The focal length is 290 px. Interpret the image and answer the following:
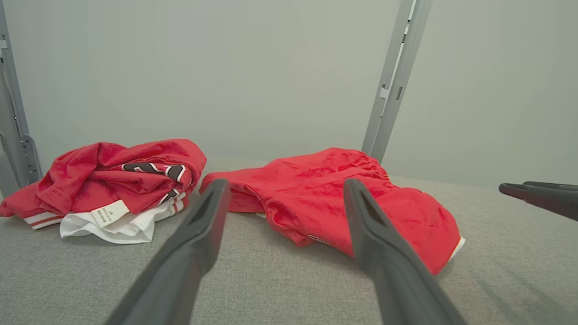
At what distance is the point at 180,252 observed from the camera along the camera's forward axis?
70 millimetres

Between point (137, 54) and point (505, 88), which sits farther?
point (505, 88)

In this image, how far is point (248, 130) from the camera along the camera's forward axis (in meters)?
0.821

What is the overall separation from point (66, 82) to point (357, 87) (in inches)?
30.79

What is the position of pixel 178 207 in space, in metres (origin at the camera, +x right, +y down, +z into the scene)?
(-0.133, 0.054, 0.337)

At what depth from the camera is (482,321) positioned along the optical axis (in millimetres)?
270

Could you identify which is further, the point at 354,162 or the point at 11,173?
the point at 11,173

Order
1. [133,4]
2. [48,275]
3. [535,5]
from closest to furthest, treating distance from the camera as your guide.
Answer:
[48,275]
[133,4]
[535,5]

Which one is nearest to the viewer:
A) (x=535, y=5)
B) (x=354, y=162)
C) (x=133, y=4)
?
(x=354, y=162)

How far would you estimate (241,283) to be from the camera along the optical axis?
26.8 centimetres

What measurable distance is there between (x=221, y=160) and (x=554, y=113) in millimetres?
978

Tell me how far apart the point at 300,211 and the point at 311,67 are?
1.809ft

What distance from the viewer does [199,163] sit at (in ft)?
1.125

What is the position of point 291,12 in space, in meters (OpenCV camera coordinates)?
(0.006, -0.369, 0.712)

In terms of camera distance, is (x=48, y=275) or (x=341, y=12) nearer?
(x=48, y=275)

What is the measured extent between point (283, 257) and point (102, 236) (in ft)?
0.621

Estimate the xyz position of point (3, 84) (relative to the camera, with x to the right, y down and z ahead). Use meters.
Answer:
(-0.730, -0.203, 0.678)

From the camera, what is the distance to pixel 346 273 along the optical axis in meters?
0.298

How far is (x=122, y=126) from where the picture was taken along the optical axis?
31.10 inches

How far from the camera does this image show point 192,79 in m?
0.755

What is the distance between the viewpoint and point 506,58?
0.783 meters

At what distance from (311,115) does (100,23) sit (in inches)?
23.02

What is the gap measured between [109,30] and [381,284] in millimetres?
858
